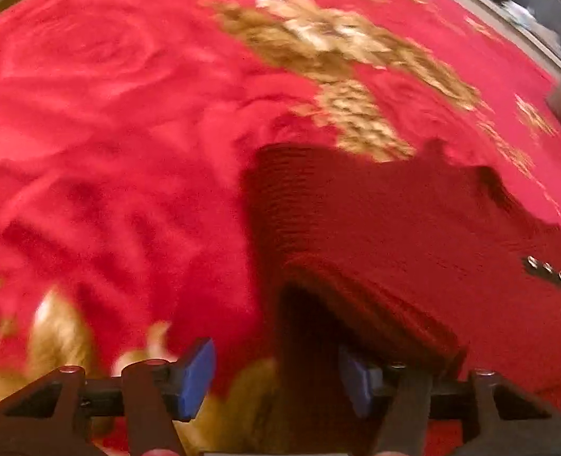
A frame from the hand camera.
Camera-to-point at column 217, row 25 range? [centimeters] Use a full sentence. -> The z-distance from the camera to the point at column 217, row 25 is 40.1 centimeters.
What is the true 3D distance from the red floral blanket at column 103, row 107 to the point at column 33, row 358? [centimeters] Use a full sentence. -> The direct distance between the red floral blanket at column 103, row 107 and the point at column 33, row 358 works out to 18.7 centimeters.
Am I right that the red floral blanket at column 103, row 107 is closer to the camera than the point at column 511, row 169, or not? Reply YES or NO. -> YES
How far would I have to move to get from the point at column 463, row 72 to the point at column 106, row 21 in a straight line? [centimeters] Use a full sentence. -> The actual distance between the point at column 463, row 72 and the point at column 106, row 21 is close to 66.3 centimeters.
